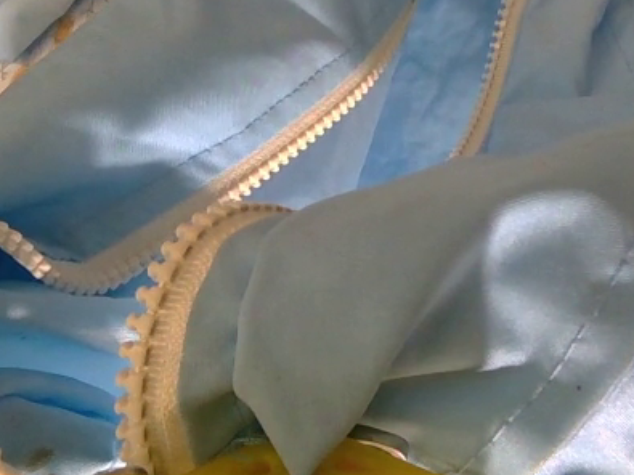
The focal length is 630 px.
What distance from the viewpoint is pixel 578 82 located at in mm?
196

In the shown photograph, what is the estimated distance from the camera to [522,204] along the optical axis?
0.09 meters

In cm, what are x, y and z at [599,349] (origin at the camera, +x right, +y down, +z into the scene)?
(4.5, 1.8, 10.1)

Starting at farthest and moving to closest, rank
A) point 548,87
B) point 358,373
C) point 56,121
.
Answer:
point 548,87 > point 56,121 > point 358,373

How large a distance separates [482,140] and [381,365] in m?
0.14

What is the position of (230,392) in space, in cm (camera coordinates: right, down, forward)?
(-1.1, 2.0, 8.2)

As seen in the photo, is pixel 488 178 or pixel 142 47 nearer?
pixel 488 178

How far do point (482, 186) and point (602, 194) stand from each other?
0.02 m

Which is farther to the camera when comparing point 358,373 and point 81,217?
point 81,217

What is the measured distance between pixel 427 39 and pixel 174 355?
17.3 cm

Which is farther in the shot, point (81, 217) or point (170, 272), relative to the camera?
point (81, 217)

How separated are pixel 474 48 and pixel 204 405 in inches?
6.81

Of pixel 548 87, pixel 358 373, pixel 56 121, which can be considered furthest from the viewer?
pixel 548 87

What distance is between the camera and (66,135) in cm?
11.4

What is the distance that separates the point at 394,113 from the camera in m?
0.23

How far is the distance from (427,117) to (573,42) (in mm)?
53

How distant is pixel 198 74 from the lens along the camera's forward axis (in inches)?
5.40

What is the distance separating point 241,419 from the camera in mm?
85

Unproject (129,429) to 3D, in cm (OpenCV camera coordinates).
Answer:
(-2.5, 2.5, 8.2)

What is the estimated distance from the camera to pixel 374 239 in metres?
0.08

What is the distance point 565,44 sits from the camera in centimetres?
19.7

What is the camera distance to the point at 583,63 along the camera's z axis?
0.20 metres
